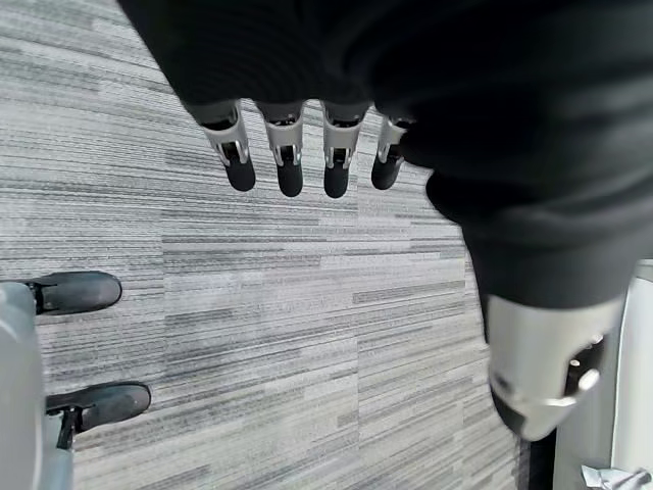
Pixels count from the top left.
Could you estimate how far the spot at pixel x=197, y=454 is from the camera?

0.635 m.

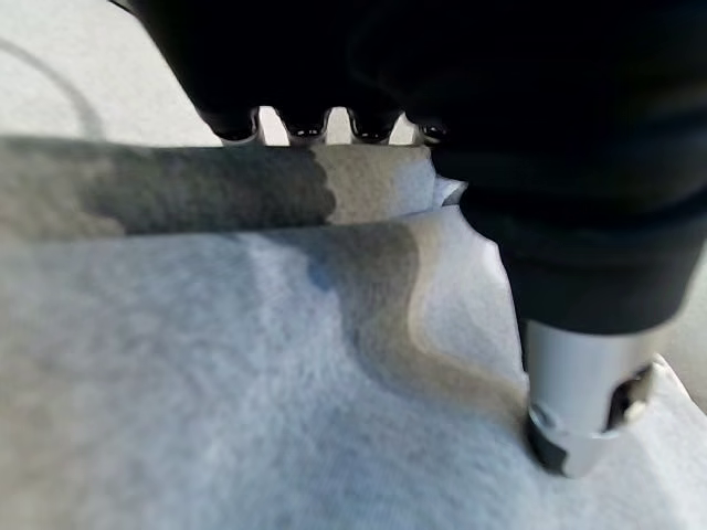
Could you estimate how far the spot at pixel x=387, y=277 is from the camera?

0.109 m.

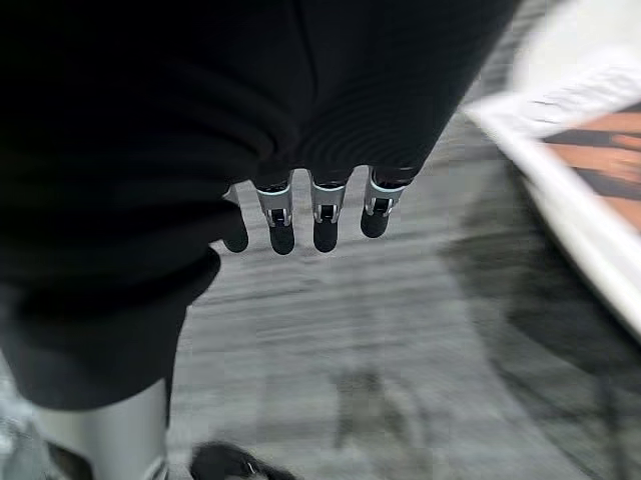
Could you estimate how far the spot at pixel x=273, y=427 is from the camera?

0.544 m.

